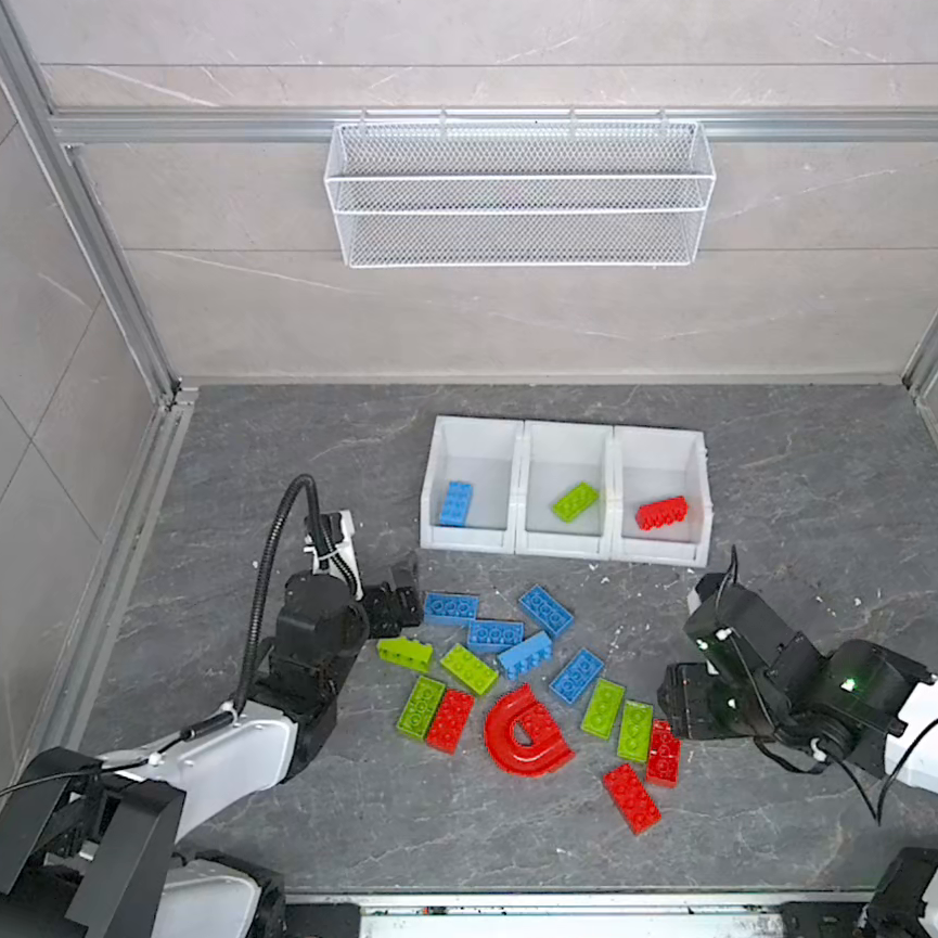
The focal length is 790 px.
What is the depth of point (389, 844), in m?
0.814
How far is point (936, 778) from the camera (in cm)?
52.1
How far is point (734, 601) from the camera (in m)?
0.623
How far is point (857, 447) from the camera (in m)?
1.160
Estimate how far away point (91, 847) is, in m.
0.475
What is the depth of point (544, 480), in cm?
110.5
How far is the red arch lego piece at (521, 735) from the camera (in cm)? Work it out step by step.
Endpoints: (495, 696), (547, 774)
True size ≈ 9.9 cm
Size in pixels = √((547 - 495)² + (774 - 696)²) = 94 px
Distance = focal length × true size / size in pixels = 790 × 9.9 / 94 = 83.2 cm
